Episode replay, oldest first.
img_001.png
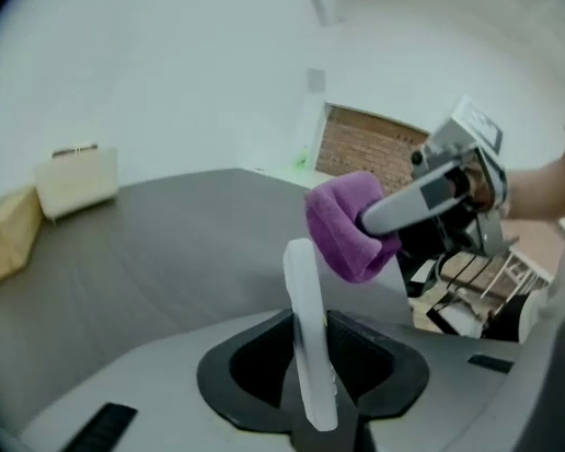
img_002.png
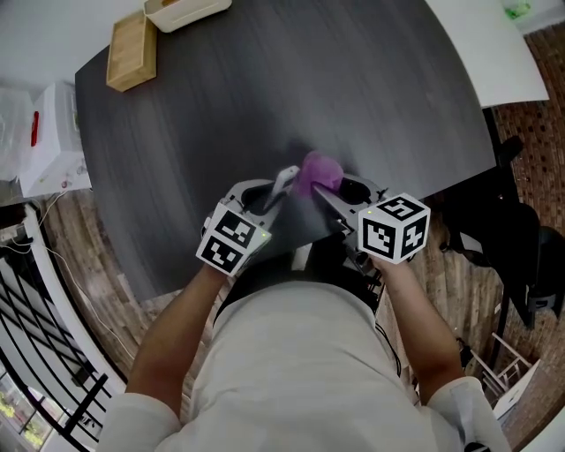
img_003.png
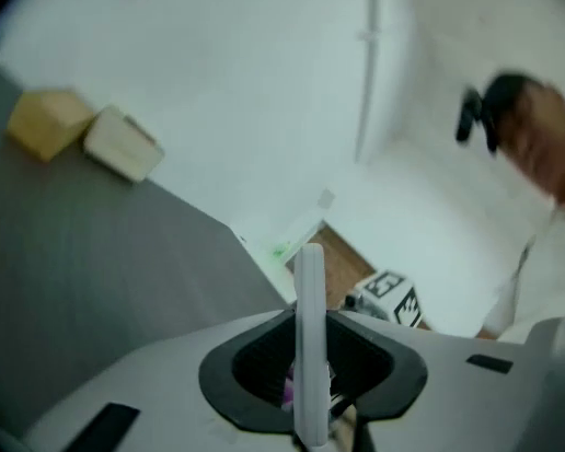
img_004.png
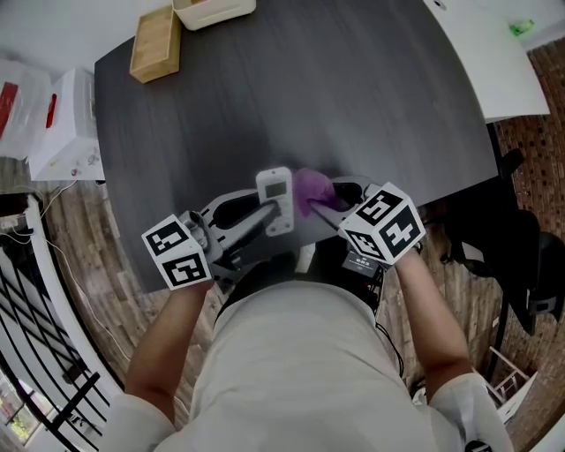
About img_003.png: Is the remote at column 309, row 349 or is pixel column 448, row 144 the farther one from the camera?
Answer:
Probably pixel column 448, row 144.
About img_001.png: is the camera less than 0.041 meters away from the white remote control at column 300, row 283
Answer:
No.
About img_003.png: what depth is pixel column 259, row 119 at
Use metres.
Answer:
About 0.680 meters.
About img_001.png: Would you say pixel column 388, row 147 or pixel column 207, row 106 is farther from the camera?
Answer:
The farther one is pixel column 388, row 147.
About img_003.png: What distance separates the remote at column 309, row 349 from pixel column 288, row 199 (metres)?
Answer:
It's about 1.251 meters.
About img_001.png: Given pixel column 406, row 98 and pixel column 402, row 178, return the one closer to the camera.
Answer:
It looks like pixel column 406, row 98 is nearer.
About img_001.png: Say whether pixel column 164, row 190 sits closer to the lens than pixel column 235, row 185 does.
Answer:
Yes.
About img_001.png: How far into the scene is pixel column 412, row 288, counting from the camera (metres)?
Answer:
Looks like 0.711 meters.
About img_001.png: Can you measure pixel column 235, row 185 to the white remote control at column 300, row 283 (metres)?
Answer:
About 0.569 meters, straight-line.
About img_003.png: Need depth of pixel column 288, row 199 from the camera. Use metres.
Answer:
Its depth is about 1.308 meters.
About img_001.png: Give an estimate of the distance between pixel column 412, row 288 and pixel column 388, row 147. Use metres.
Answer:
Close to 1.240 meters.
